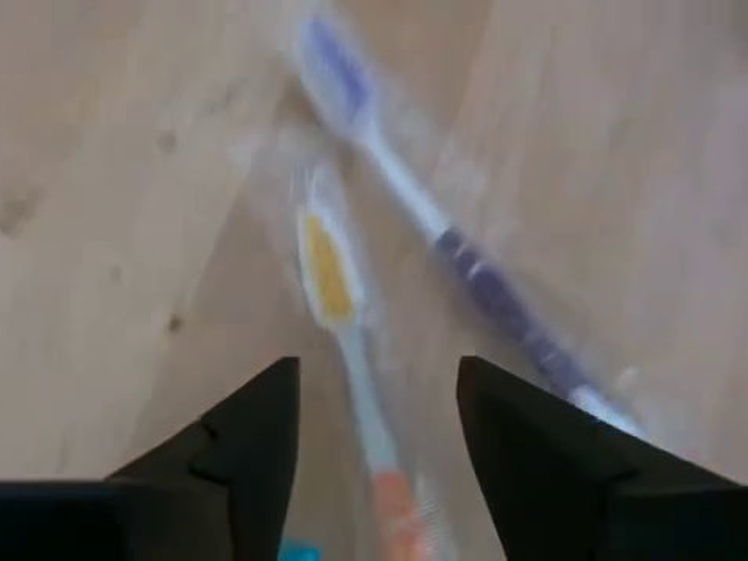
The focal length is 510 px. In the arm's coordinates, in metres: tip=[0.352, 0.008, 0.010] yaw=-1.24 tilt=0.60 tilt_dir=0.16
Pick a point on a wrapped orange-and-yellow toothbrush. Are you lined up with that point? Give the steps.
Wrapped orange-and-yellow toothbrush: at (334, 289)
Where the gripper would land if lowered straight down: (363, 378)
Error right in the picture ~ -0.007 m
Error up in the picture ~ 0.023 m
Picture right, in the arm's axes = (cos(yaw), sin(yaw)) = (cos(-1.24), sin(-1.24)) = (0.325, -0.946)
Picture up, in the arm's axes = (-sin(yaw), cos(yaw)) = (0.946, 0.325)
Move = error right * picture right + error up * picture up = -0.007 * (0.325, -0.946) + 0.023 * (0.946, 0.325) = (0.019, 0.014) m
New position = tip + move = (0.352, 0.008) + (0.019, 0.014) = (0.371, 0.022) m
Distance to move = sqrt(0.019**2 + 0.014**2) = 0.024 m
Lined up (within 0.02 m)? 0.024 >= 0.02, so no
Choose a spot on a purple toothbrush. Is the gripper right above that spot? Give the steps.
Purple toothbrush: at (482, 281)
Where the gripper would land if lowered straight down: (363, 378)
Error right in the picture ~ 0.029 m
Error up in the picture ~ 0.024 m
Picture right, in the arm's axes = (cos(yaw), sin(yaw)) = (cos(-1.24), sin(-1.24)) = (0.325, -0.946)
Picture up, in the arm's axes = (-sin(yaw), cos(yaw)) = (0.946, 0.325)
Move = error right * picture right + error up * picture up = 0.029 * (0.325, -0.946) + 0.024 * (0.946, 0.325) = (0.032, -0.020) m
New position = tip + move = (0.352, 0.008) + (0.032, -0.020) = (0.384, -0.012) m
Distance to move = sqrt(0.032**2 + (-0.020)**2) = 0.038 m
Lined up (within 0.02 m)? 0.038 >= 0.02, so no
